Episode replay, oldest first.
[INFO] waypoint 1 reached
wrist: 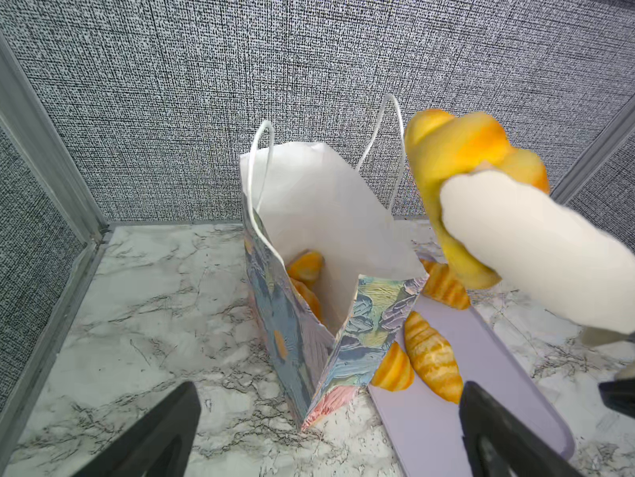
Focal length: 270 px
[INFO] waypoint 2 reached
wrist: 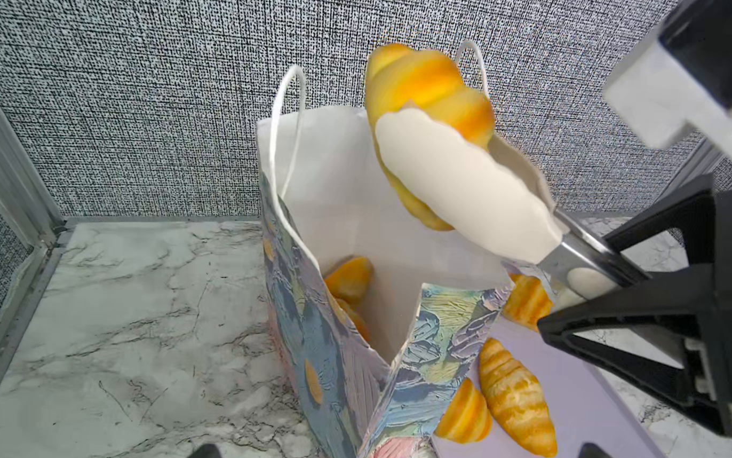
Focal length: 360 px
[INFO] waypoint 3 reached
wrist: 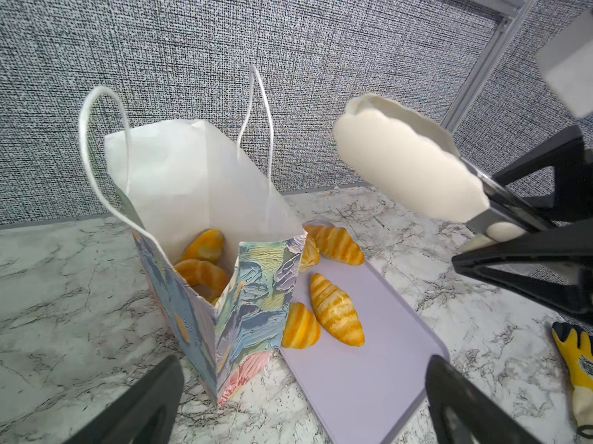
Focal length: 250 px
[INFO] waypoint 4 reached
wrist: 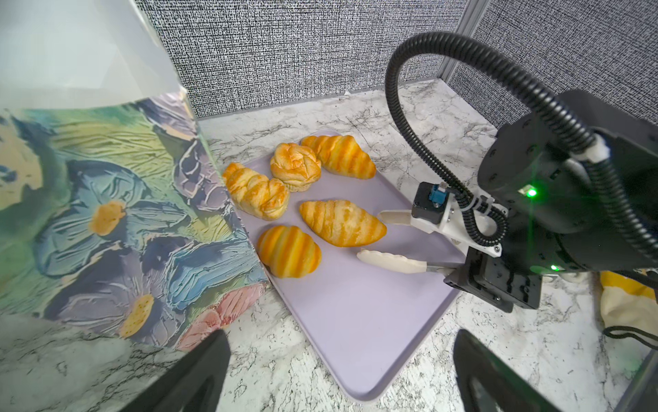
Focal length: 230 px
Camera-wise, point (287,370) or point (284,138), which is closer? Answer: Looks like point (287,370).
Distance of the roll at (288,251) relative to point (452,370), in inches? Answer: 10.2 in
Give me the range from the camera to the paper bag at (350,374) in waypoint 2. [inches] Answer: Looks like 8.7 in.
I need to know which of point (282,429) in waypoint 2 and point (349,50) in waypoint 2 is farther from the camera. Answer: Point (349,50) in waypoint 2, I'd say.
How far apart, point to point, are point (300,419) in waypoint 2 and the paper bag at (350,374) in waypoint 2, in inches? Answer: 8.3 in
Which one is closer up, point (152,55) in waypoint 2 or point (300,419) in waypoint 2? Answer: That's point (300,419) in waypoint 2.
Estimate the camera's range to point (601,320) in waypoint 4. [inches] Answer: It's roughly 14.6 in from the lens.
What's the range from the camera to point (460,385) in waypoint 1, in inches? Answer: It's about 15.2 in away.
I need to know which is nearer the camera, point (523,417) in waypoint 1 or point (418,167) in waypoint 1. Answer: That would be point (418,167) in waypoint 1.
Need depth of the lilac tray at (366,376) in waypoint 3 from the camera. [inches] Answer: It's 15.5 in away.
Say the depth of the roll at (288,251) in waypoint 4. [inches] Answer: Roughly 11.8 in.
